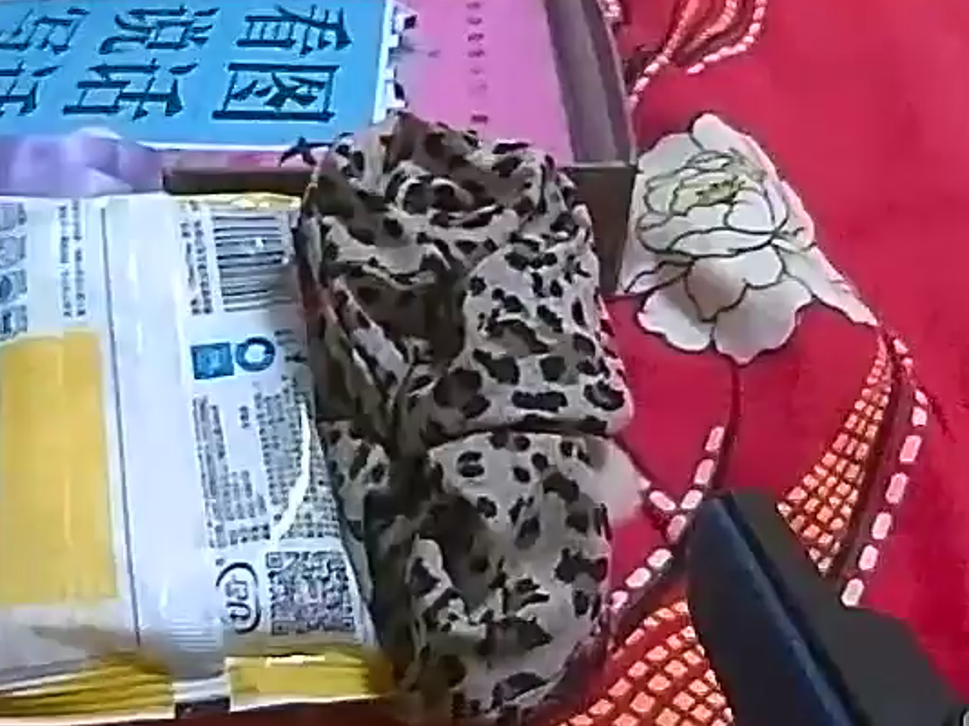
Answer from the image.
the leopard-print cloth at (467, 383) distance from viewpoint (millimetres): 190
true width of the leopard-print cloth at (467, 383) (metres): 0.056
